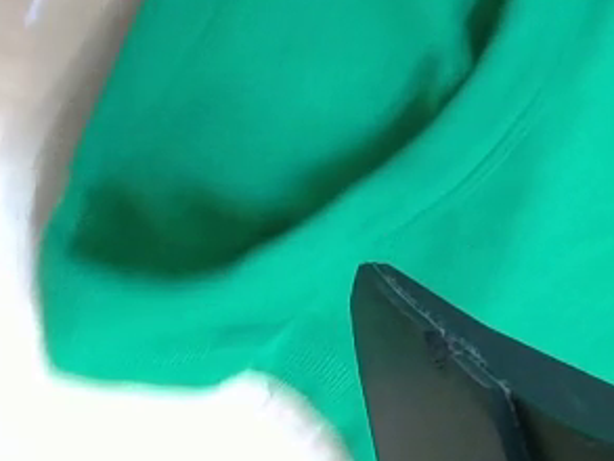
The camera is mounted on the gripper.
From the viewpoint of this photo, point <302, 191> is 230 mm away.
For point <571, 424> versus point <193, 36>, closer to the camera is point <571, 424>.
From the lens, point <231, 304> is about 224 mm away.
